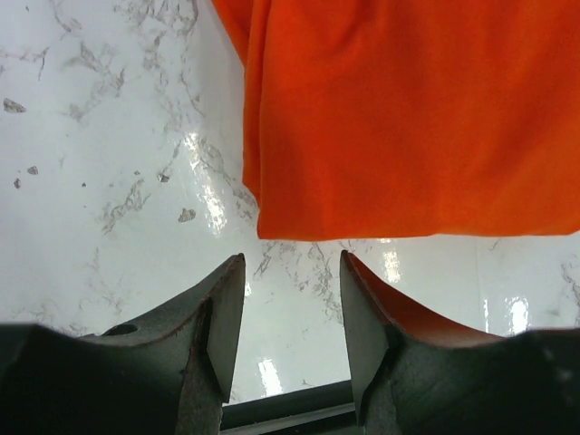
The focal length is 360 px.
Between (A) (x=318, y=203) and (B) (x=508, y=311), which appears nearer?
(A) (x=318, y=203)

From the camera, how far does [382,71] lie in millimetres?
152

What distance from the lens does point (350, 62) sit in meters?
0.153

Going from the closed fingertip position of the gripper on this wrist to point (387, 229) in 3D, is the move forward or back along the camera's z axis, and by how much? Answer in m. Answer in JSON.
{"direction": "forward", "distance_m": 0.021}

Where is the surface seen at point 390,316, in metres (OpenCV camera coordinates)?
(0.023, 0.023, 0.084)

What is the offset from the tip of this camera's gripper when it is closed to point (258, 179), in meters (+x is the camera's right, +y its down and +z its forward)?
(-0.016, -0.037, 0.019)

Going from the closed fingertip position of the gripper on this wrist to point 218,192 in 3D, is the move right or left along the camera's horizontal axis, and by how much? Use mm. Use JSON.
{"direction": "left", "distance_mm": 42}

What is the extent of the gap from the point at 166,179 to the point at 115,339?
0.148 meters

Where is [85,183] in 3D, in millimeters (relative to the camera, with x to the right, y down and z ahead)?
(-117, -20, 197)

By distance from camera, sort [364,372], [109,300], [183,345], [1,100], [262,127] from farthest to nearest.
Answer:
1. [109,300]
2. [1,100]
3. [262,127]
4. [364,372]
5. [183,345]

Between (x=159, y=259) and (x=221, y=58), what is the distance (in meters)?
0.119

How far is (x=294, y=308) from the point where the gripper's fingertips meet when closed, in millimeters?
87

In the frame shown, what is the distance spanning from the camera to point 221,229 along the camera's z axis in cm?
20.9

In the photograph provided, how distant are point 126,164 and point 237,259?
10.1 cm

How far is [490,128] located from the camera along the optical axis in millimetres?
156

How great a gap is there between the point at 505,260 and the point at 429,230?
0.304 ft

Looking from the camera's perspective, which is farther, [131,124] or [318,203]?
[131,124]

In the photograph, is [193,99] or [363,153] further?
[193,99]

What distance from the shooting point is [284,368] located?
0.239 m

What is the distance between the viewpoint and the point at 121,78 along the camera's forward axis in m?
0.183

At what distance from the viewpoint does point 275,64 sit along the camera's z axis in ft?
0.484

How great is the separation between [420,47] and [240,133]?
0.321 feet

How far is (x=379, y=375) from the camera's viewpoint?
0.265ft

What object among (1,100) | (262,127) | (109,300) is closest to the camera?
(262,127)

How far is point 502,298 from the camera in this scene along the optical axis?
0.767 ft

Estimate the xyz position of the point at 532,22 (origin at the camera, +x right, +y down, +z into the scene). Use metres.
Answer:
(0.101, -0.084, 0.150)

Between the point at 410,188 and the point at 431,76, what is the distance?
4.8 cm
